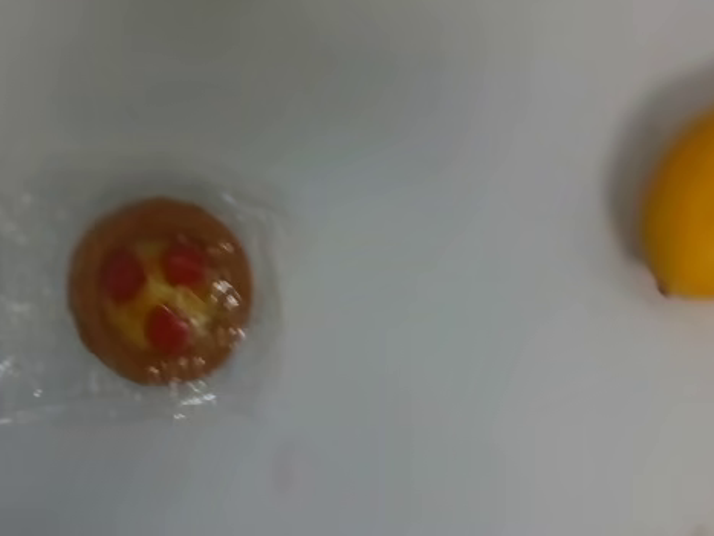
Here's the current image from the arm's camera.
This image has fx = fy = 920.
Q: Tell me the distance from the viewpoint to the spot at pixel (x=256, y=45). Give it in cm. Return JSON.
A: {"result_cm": 40}
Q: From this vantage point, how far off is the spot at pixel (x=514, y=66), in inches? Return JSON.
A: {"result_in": 15}
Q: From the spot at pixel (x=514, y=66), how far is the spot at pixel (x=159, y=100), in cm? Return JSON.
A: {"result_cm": 15}
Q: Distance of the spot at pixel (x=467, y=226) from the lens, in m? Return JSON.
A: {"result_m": 0.39}
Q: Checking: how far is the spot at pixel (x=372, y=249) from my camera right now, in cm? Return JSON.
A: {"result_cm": 39}
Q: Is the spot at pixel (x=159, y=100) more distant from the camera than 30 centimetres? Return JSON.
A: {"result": true}
